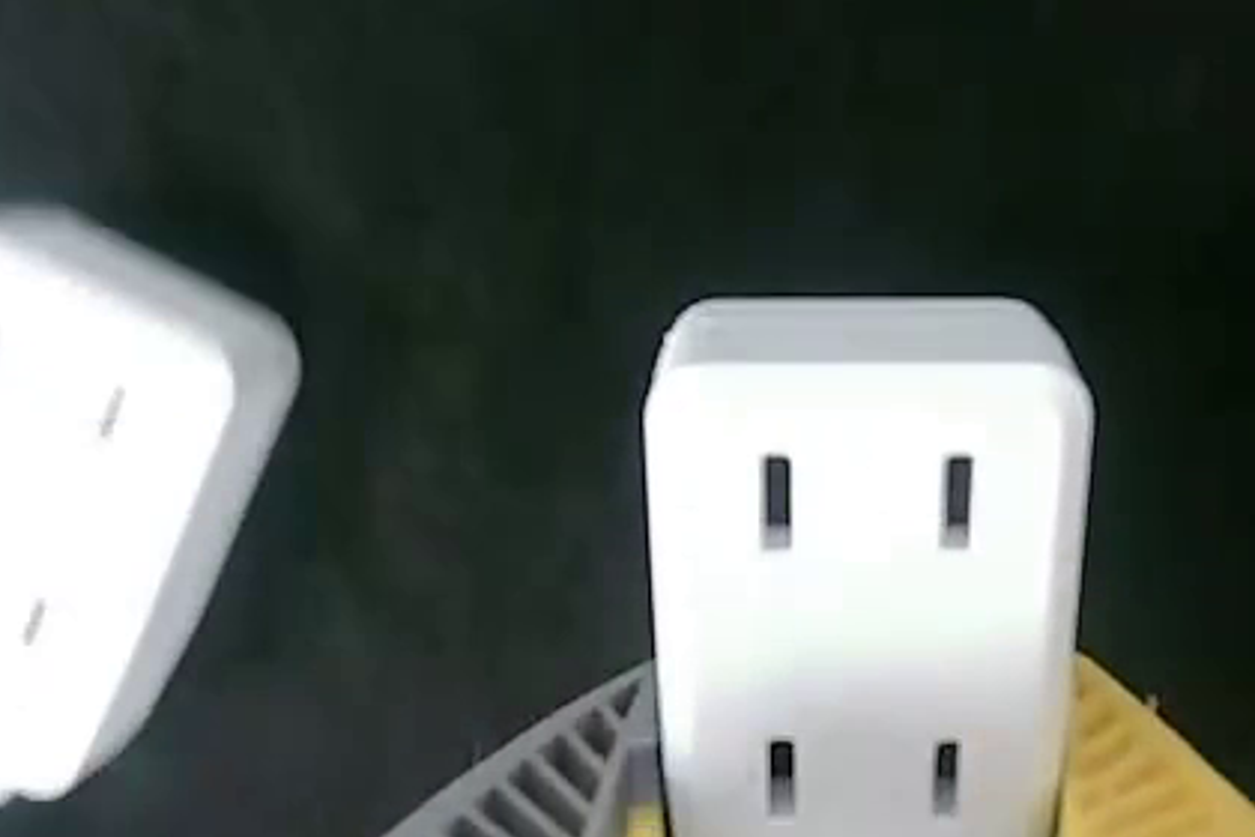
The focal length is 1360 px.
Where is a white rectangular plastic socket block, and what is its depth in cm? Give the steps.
Pixel: (865, 461)
Edges: (658, 641), (1074, 641)
Size in pixels = 1074 - 658 = 416 px
Physical size ≈ 3.2 cm
Distance from the camera = focal length · physical size / size in pixels = 1360 · 3.2 / 416 = 10.5 cm
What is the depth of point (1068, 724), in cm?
11.6
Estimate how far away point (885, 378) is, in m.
0.096
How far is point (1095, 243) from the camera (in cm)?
13.4
